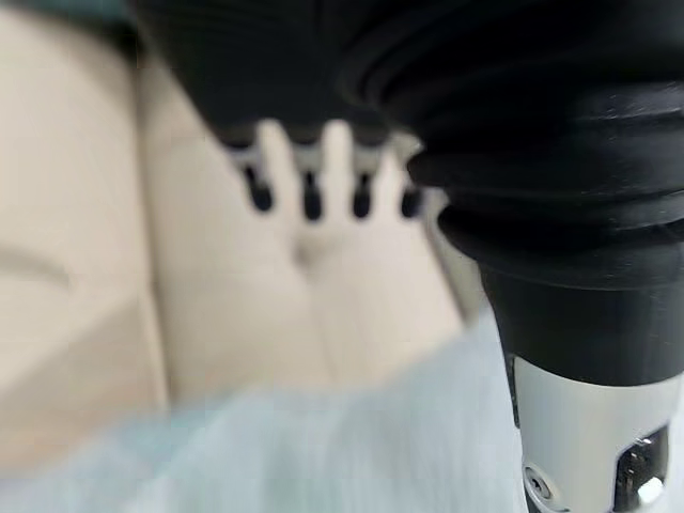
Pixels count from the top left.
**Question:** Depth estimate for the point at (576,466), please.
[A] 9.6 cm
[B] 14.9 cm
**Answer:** A

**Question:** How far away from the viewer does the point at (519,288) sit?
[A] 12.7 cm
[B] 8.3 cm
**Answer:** B

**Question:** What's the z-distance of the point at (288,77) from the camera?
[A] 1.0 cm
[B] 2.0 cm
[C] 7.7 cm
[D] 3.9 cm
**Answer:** C

